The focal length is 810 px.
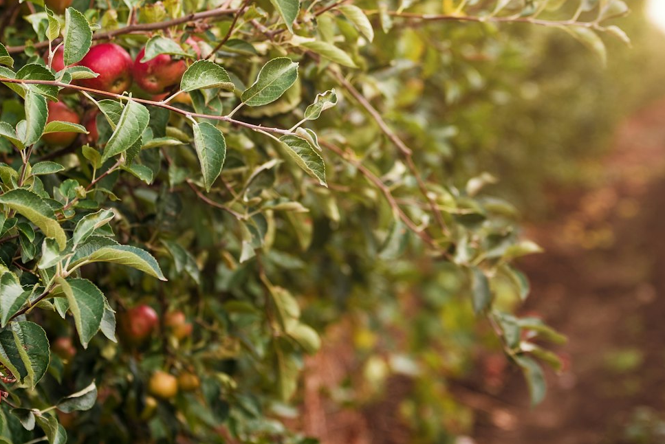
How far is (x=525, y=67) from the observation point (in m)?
4.38

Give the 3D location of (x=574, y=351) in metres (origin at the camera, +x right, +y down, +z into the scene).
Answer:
(1.66, 0.88, 5.79)

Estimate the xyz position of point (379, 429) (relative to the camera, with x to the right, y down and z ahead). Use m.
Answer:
(0.25, 1.14, 4.57)

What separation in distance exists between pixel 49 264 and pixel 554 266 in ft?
21.8

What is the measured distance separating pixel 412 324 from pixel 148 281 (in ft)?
10.1

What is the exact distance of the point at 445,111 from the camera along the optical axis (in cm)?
384

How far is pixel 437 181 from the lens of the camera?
2.47 meters

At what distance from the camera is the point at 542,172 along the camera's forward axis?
8.00 meters

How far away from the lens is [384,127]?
5.42ft

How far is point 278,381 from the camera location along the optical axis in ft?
7.42

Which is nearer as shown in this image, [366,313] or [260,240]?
[260,240]

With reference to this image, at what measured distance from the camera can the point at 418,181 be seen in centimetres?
181

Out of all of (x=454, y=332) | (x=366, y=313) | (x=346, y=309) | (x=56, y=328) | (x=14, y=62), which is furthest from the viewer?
(x=454, y=332)

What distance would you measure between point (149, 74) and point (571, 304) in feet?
18.7

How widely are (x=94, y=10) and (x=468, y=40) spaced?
80.9 inches

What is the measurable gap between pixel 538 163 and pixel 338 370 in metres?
4.34

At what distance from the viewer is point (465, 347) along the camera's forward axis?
511cm

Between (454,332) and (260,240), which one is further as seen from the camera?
(454,332)

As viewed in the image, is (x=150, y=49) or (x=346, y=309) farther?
(x=346, y=309)

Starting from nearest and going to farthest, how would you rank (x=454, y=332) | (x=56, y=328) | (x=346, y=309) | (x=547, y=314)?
(x=56, y=328), (x=346, y=309), (x=454, y=332), (x=547, y=314)

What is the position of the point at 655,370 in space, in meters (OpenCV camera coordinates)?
(1.94, 0.89, 5.13)

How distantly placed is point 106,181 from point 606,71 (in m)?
9.59

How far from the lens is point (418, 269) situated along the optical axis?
13.4ft
